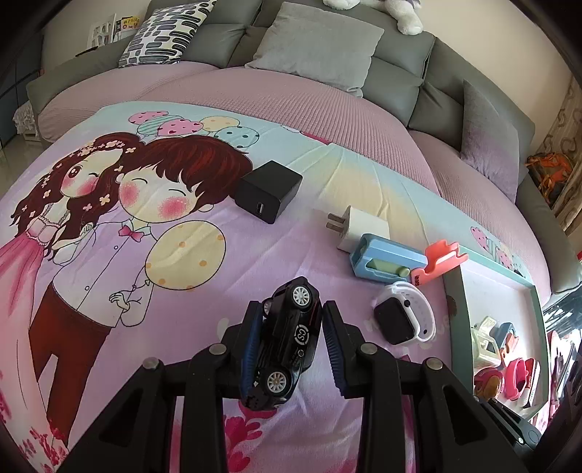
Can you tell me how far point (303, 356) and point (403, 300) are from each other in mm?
89

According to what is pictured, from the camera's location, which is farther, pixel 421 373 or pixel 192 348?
pixel 192 348

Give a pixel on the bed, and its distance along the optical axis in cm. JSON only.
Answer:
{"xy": [153, 290], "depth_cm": 13.4}

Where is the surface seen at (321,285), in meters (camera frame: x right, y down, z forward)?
(0.024, 0.027, 0.170)

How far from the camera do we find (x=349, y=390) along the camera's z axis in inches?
2.49

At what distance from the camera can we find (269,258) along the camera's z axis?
172 mm

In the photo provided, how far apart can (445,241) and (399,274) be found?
0.200ft

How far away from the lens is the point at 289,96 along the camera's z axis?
16.17 inches

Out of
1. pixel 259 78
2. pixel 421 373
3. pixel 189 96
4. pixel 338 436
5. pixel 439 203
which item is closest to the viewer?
pixel 421 373

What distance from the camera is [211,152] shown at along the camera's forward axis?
0.224m

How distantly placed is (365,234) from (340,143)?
0.837 ft

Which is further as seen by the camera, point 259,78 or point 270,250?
point 259,78

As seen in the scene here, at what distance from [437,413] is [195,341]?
0.132m

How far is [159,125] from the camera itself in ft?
0.776

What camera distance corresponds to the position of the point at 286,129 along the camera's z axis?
30.5cm

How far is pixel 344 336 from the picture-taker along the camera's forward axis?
8.6 centimetres

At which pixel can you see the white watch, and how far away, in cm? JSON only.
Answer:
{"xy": [407, 317], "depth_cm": 13.8}

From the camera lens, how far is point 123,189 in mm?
169

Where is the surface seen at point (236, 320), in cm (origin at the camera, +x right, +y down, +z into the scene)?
(-3.5, 4.6, 14.0)
